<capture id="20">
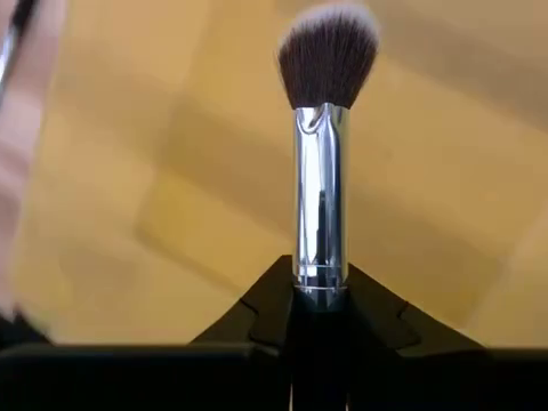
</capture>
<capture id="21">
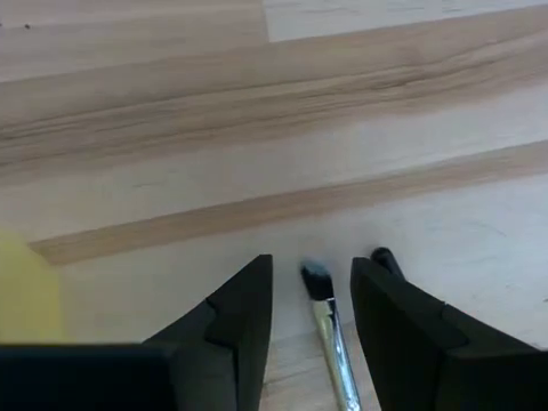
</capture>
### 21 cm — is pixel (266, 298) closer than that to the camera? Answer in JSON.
{"estimate": true}

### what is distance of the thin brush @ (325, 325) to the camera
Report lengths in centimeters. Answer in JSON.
{"estimate_cm": 11.5}

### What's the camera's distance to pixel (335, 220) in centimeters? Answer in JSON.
{"estimate_cm": 11.5}

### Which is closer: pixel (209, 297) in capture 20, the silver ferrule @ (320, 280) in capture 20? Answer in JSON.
{"estimate": "silver ferrule @ (320, 280) in capture 20"}

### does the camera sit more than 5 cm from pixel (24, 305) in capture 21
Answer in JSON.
{"estimate": true}

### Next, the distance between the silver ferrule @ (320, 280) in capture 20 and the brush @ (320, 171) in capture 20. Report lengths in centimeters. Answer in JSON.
{"estimate_cm": 2.4}

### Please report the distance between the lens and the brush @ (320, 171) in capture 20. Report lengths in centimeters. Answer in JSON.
{"estimate_cm": 8.3}

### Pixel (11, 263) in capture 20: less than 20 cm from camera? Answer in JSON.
{"estimate": false}

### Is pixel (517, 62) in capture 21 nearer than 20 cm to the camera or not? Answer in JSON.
{"estimate": true}

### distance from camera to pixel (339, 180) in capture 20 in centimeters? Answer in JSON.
{"estimate_cm": 8.4}

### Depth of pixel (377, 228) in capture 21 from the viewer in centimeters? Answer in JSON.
{"estimate_cm": 11.7}

